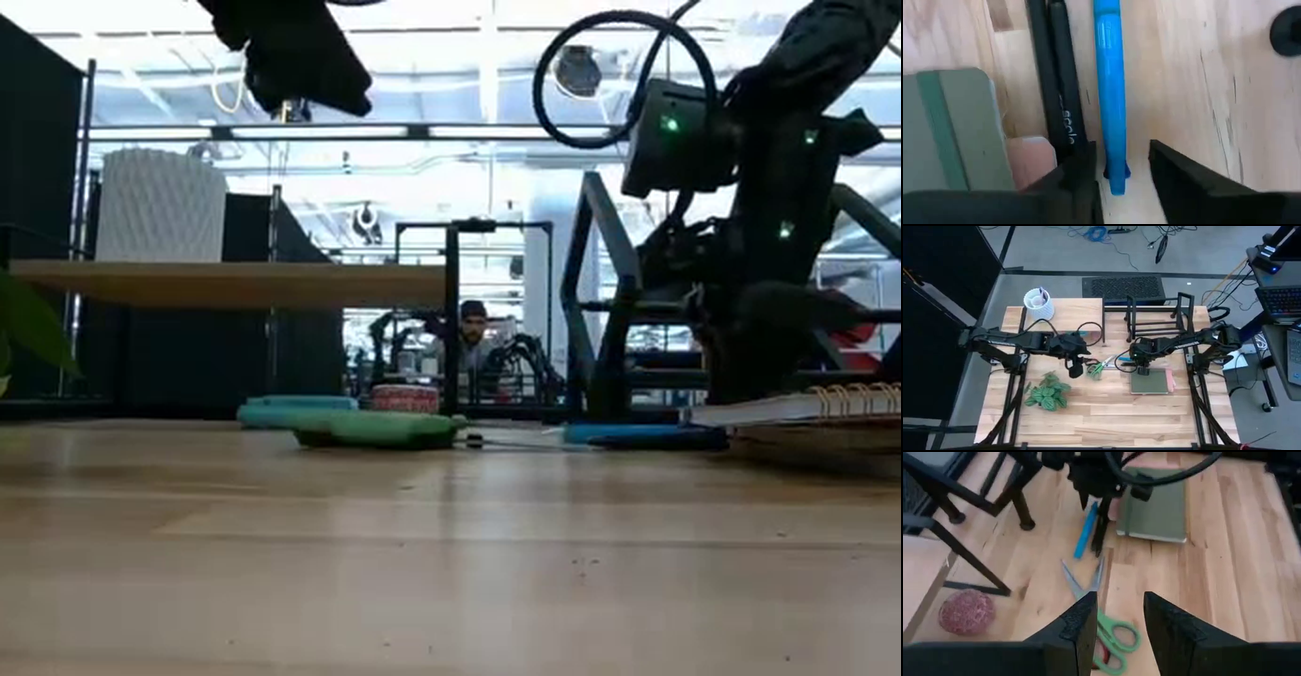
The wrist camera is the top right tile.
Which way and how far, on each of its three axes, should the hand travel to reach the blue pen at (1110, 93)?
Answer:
left by 0.7 cm, then up by 3.0 cm, then forward by 0.1 cm
